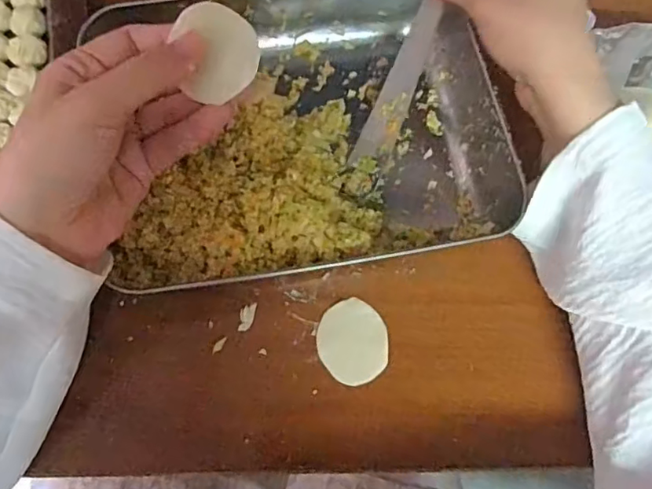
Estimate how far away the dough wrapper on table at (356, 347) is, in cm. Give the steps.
Endpoints: (352, 297), (352, 387)
Actual span ≈ 5.4 cm
Span in the image = 387 - 297 = 90 px
Focal length ≈ 550 px
Depth = focal length × actual span / span in the image = 550 × 5.4 / 90 = 33.0 cm
